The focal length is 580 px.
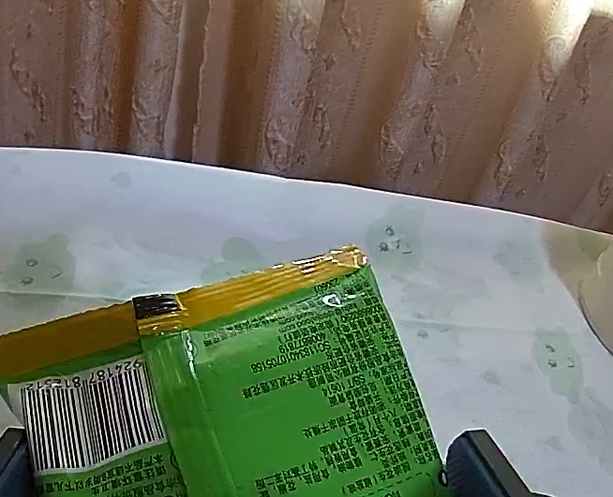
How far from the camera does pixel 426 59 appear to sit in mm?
789

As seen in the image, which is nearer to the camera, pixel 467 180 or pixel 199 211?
pixel 199 211

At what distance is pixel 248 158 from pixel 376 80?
0.772ft

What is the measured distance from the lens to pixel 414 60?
79.9 cm

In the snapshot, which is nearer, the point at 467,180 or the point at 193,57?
the point at 193,57

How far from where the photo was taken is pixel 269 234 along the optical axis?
0.389m

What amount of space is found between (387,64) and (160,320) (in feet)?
2.654

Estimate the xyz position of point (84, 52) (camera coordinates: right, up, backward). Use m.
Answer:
(-0.294, 0.270, -0.710)

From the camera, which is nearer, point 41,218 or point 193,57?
point 41,218

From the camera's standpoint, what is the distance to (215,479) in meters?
0.099

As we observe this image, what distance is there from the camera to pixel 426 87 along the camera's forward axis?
2.686 ft

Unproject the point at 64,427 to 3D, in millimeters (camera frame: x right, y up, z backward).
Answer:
(-46, -34, -100)

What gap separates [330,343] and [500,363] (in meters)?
0.281

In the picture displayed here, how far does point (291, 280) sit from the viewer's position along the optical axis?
0.123 metres

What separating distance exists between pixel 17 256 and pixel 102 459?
26.6 centimetres

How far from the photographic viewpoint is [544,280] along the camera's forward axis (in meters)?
0.445

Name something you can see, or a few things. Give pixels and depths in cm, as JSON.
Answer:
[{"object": "green-and-yellow snack bag", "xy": [242, 478], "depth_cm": 10.0}]

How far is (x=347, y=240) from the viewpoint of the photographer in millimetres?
408
